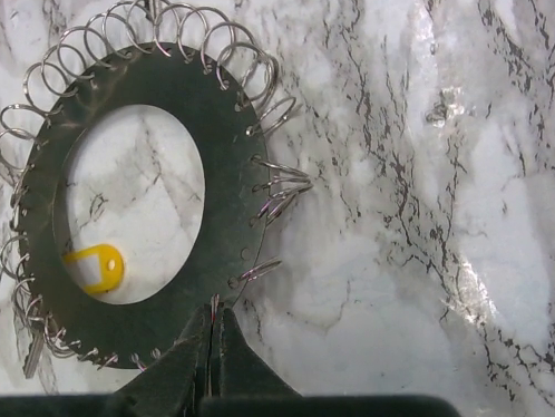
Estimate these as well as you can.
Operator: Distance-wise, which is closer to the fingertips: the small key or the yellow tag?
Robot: the yellow tag
